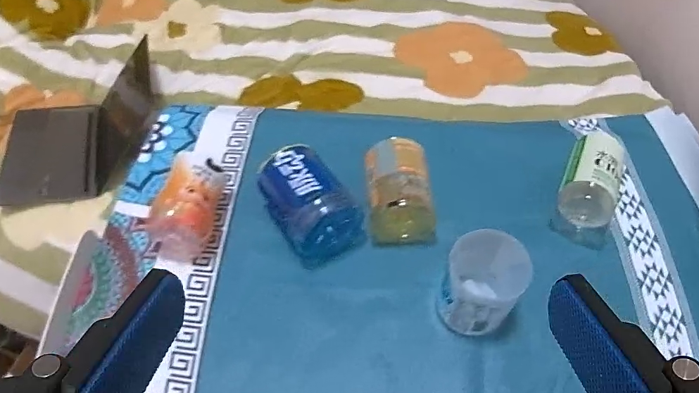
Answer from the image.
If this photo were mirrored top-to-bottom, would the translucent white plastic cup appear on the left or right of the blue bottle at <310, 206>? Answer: right
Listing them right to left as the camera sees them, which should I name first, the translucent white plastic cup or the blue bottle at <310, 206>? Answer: the translucent white plastic cup
